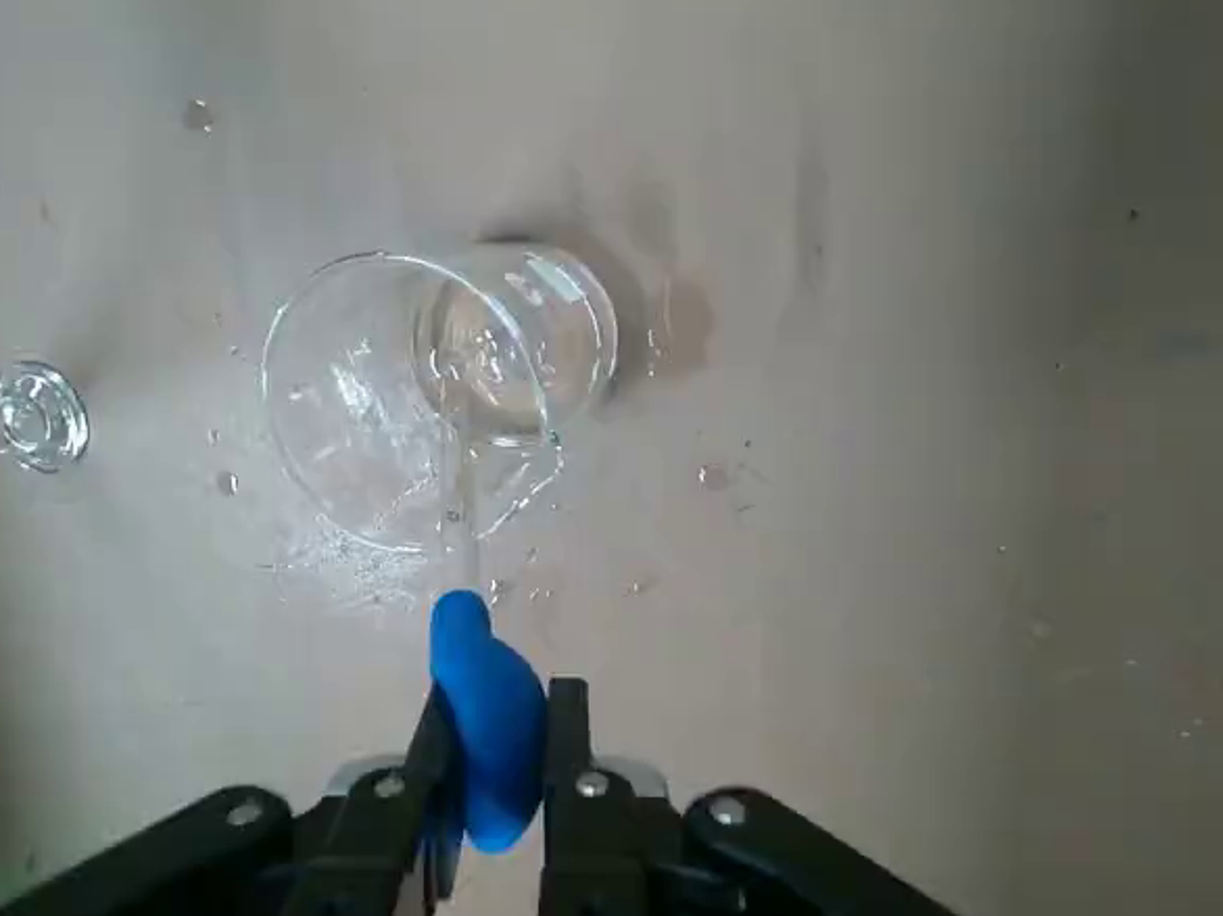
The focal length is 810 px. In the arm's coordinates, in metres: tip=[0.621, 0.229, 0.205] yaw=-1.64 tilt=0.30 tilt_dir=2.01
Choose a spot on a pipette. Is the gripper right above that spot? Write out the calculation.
Pipette: pixel (489, 731)
Spot straight below the gripper: (661, 443)
Offset right in the picture ≈ 0.003 m
Offset up in the picture ≈ 0.012 m, after correcting for the viewing angle (in raw pixels, the point is below the landing spot)
Picture right, in the arm's axes = (cos(yaw), sin(yaw)) = (cos(-1.64), sin(-1.64)) = (-0.069, -0.998)
Picture up, in the arm's axes = (-sin(yaw), cos(yaw)) = (0.998, -0.069)
Move = offset right · picture right + offset up · picture up = 0.003 · (-0.069, -0.998) + 0.012 · (0.998, -0.069) = (0.012, -0.004) m
Target = tip + move = (0.621, 0.229) + (0.012, -0.004) = (0.633, 0.225) m
Distance to move = √(0.012² + (-0.004)²) = 0.013 m
Lined up (within 0.02 m)? 0.013 < 0.02, so yes
